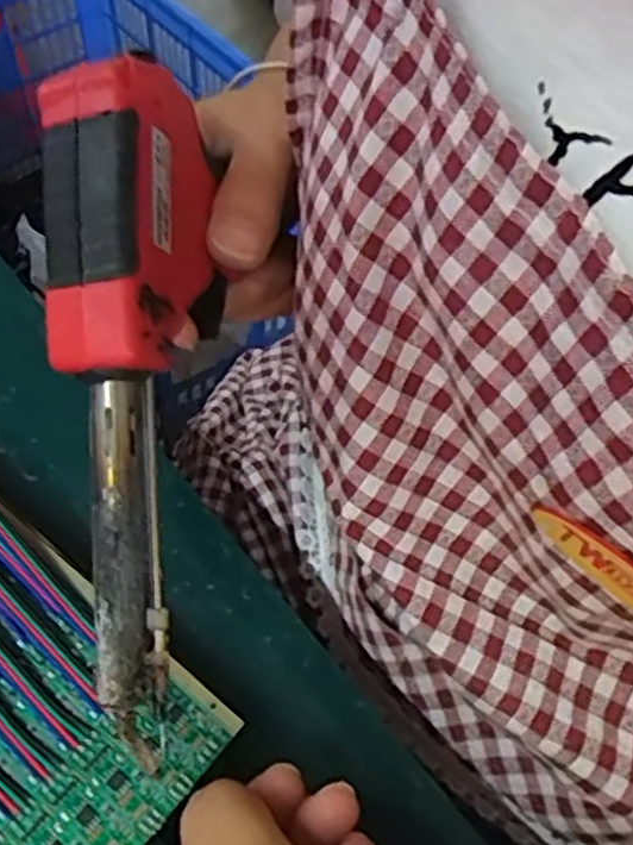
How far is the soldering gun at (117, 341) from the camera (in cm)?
22.9
